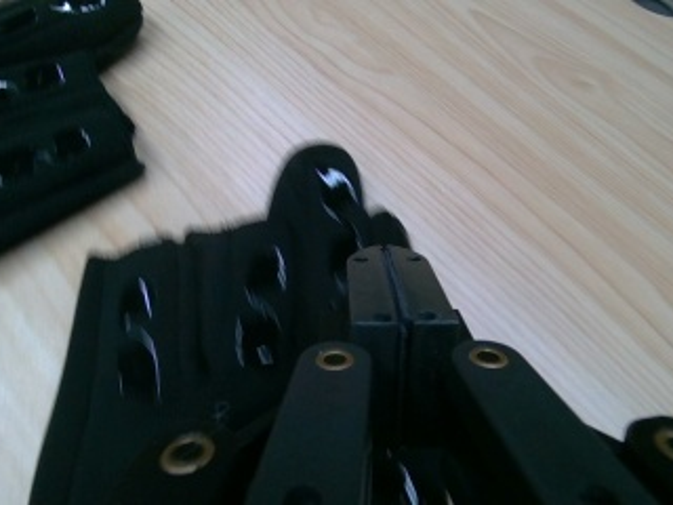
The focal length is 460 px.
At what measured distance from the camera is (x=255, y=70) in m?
0.186

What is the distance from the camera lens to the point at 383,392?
7.5 centimetres

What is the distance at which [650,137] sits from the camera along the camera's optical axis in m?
0.187

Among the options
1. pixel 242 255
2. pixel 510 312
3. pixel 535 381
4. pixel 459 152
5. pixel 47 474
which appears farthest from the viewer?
pixel 459 152

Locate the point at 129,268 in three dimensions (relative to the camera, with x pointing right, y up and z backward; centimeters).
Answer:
(-5.5, -0.4, -12.3)

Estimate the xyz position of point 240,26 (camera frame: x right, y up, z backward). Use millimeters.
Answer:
(-41, 98, -198)

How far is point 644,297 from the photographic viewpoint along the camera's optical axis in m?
0.154

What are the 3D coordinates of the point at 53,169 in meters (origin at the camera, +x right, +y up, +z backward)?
(-0.087, 0.026, -0.141)

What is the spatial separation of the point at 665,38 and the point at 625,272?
140mm

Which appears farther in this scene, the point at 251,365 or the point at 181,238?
the point at 181,238

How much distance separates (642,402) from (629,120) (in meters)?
0.119

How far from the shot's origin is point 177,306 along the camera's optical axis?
0.114 metres

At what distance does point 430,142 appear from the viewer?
176 mm

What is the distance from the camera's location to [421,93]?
188 mm

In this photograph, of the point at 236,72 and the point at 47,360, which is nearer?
the point at 47,360

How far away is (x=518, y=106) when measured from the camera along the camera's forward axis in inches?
7.44

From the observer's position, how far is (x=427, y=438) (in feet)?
0.251

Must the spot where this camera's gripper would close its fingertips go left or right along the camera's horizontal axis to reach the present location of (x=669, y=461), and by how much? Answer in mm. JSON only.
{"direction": "right", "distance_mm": 27}

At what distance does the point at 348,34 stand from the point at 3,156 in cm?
14.0

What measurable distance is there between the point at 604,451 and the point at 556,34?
0.714ft

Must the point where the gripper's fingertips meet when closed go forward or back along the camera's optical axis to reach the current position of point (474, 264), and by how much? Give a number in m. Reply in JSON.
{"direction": "forward", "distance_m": 0.042}

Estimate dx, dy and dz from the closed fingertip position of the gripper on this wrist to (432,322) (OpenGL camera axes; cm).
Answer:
(0.5, -0.5, 3.9)

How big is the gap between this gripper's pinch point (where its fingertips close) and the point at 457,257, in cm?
5.2

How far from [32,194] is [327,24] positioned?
0.450 feet

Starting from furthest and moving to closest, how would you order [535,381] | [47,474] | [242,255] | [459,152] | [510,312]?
[459,152] > [510,312] > [242,255] > [47,474] > [535,381]

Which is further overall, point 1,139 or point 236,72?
point 236,72

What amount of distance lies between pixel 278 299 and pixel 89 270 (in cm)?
6.6
